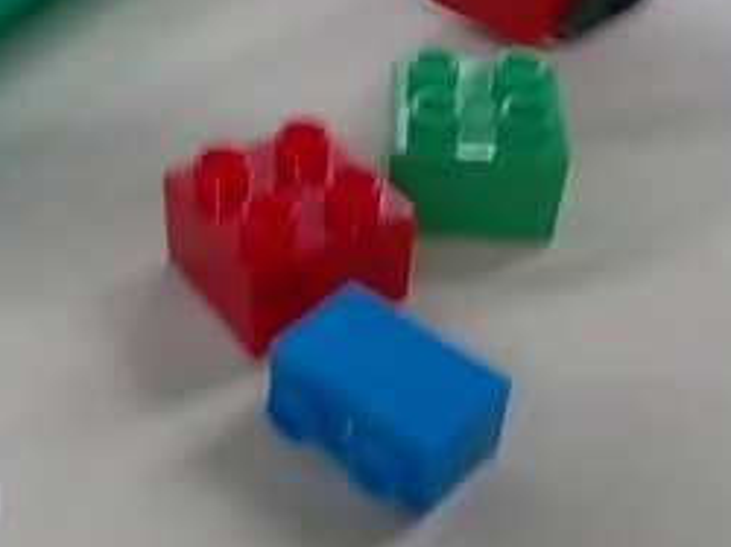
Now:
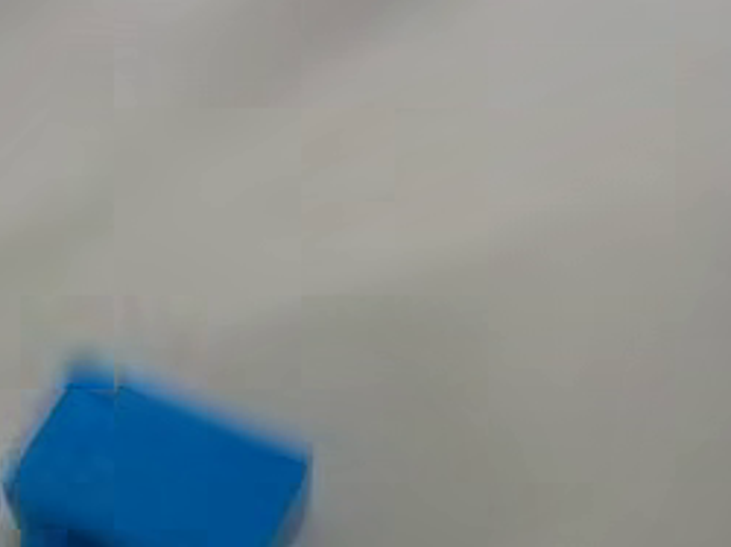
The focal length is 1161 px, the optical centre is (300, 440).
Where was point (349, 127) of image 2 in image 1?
[607, 200]
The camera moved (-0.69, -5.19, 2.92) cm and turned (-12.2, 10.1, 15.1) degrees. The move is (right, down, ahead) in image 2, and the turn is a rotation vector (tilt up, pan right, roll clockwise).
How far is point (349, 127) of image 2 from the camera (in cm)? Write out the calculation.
Match in image 1: (607, 200)
Lens distortion: small
With the camera's turn undone = (607, 200) rotated by (12.2, -10.1, -15.1) degrees = (303, -112)
Parallax in y = -112 - 127 = -239 px
Pixels from centre = -112 - 440 = -552 px
Depth = (focal length * move down - pixels from centre * move ahead) / parallax = (1161 * (-5.19) - (-552) * 2.92) / (-239) = (-6025.59 - (-1611.84)) / (-239) = -4413.75 / (-239) = 18.5 cm
